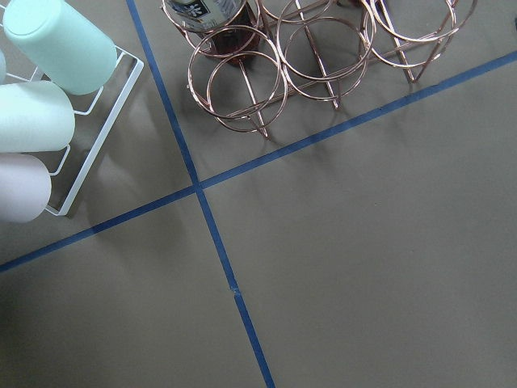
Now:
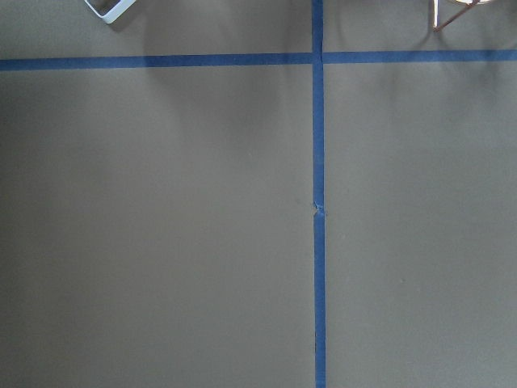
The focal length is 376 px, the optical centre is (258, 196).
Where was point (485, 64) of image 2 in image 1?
[313, 145]
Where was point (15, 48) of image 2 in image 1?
[17, 251]
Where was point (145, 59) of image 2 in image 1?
[92, 229]
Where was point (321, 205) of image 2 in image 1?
[236, 288]
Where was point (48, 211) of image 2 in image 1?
[62, 350]
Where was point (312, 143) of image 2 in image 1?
[214, 245]
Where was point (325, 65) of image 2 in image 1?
[204, 189]
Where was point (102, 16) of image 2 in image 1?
[59, 212]
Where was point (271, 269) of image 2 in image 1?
[218, 347]
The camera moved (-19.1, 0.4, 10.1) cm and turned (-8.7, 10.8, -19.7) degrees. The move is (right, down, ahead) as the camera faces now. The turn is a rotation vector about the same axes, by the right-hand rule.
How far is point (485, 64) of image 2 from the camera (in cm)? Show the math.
Same point in image 1: (313, 145)
Lens distortion: small
With the camera's turn undone = (313, 145) rotated by (8.7, -10.8, 19.7) degrees = (268, 97)
Shift in x = 268 - 485 = -217 px
Pixels from centre = 268 - 258 = 10 px
Depth = (focal length * move right - pixels from centre * move ahead) / shift = (376 * (-19.1) - 10 * 10.1) / (-217) = (-7181.6 - 101) / (-217) = -7282.6 / (-217) = 33.6 cm
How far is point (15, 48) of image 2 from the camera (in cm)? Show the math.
Same point in image 1: (17, 251)
Lens distortion: small
With the camera's turn undone = (17, 251) rotated by (8.7, -10.8, 19.7) degrees = (-94, 87)
Shift in x = -94 - 15 = -109 px
Pixels from centre = -94 - 258 = -352 px
Depth = (focal length * move right - pixels from centre * move ahead) / shift = (376 * (-19.1) - (-352) * 10.1) / (-109) = (-7181.6 - (-3555.2)) / (-109) = -3626.4 / (-109) = 33.3 cm
